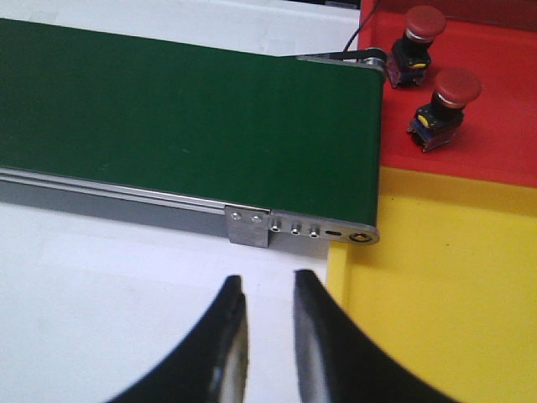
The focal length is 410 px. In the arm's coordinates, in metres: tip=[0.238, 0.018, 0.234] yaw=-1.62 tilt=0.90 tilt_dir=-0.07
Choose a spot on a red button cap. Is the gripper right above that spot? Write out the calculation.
Red button cap: pixel (425, 21)
Going straight down, the gripper lands at: (269, 390)
Offset right in the picture ≈ 0.149 m
Offset up in the picture ≈ 0.300 m
Picture right, in the arm's axes = (cos(yaw), sin(yaw)) = (cos(-1.62), sin(-1.62)) = (-0.049, -0.999)
Picture up, in the arm's axes = (-sin(yaw), cos(yaw)) = (0.999, -0.049)
Move = offset right × picture right + offset up × picture up = 0.149 × (-0.049, -0.999) + 0.300 × (0.999, -0.049) = (0.292, -0.164) m
New position = tip + move = (0.238, 0.018) + (0.292, -0.164) = (0.530, -0.146) m
Distance to move = √(0.292² + (-0.164)²) = 0.335 m
Lined up (within 0.02 m)? 0.335 ≥ 0.02, so no
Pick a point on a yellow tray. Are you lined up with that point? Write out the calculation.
Yellow tray: pixel (442, 294)
Going straight down, the gripper lands at: (269, 390)
Offset right in the picture ≈ 0.143 m
Offset up in the picture ≈ 0.069 m
Picture right, in the arm's axes = (cos(yaw), sin(yaw)) = (cos(-1.62), sin(-1.62)) = (-0.049, -0.999)
Picture up, in the arm's axes = (-sin(yaw), cos(yaw)) = (0.999, -0.049)
Move = offset right × picture right + offset up × picture up = 0.143 × (-0.049, -0.999) + 0.069 × (0.999, -0.049) = (0.062, -0.146) m
New position = tip + move = (0.238, 0.018) + (0.062, -0.146) = (0.300, -0.128) m
Distance to move = √(0.062² + (-0.146)²) = 0.159 m
Lined up (within 0.02 m)? 0.159 ≥ 0.02, so no
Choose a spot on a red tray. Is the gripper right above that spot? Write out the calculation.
Red tray: pixel (492, 147)
Going straight down, the gripper lands at: (269, 390)
Offset right in the picture ≈ 0.224 m
Offset up in the picture ≈ 0.214 m
Picture right, in the arm's axes = (cos(yaw), sin(yaw)) = (cos(-1.62), sin(-1.62)) = (-0.049, -0.999)
Picture up, in the arm's axes = (-sin(yaw), cos(yaw)) = (0.999, -0.049)
Move = offset right × picture right + offset up × picture up = 0.224 × (-0.049, -0.999) + 0.214 × (0.999, -0.049) = (0.203, -0.234) m
New position = tip + move = (0.238, 0.018) + (0.203, -0.234) = (0.441, -0.216) m
Distance to move = √(0.203² + (-0.234)²) = 0.310 m
Lined up (within 0.02 m)? 0.310 ≥ 0.02, so no
